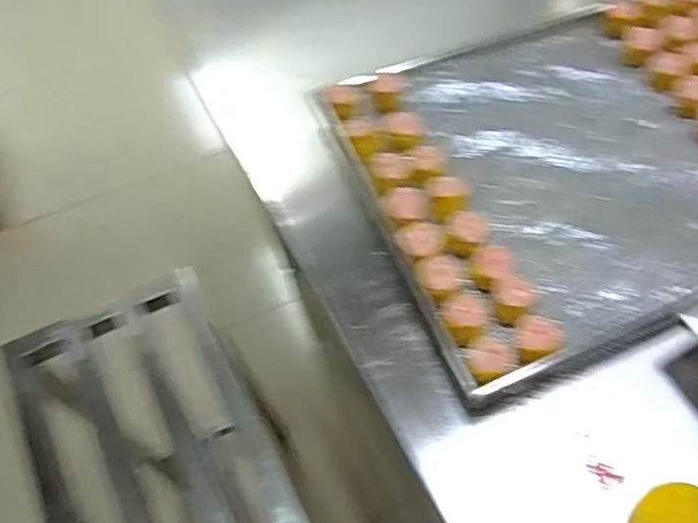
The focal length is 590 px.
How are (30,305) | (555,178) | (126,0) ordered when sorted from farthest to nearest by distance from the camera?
(126,0)
(30,305)
(555,178)

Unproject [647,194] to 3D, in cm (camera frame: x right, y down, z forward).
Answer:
(31.7, -7.1, 59.1)

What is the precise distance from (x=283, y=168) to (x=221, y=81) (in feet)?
1.272

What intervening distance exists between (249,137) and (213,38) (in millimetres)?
371

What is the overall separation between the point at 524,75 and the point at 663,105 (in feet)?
0.552

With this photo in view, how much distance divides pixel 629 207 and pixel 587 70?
8.54 inches

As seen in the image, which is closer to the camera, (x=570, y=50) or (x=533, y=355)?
(x=533, y=355)

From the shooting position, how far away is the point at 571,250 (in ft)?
1.835

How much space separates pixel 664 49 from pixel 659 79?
41 millimetres

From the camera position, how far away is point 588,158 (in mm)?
632

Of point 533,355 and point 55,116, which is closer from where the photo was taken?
point 533,355

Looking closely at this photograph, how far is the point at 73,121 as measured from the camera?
2.218m

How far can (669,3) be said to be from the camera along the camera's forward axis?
729mm

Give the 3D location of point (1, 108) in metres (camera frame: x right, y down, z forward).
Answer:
(-1.030, -0.454, 2.089)

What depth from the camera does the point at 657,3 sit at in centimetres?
72.8

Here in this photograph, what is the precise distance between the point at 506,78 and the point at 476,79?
0.124 feet

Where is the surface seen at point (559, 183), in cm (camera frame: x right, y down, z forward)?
(22.7, -8.4, 61.6)

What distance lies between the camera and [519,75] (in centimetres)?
72.1

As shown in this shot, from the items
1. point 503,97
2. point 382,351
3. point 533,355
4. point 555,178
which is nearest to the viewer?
point 533,355

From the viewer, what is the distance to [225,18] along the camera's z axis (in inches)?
93.28

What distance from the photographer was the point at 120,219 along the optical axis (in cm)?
214.4

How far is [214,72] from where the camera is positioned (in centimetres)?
238.6

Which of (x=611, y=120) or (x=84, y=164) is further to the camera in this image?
(x=84, y=164)
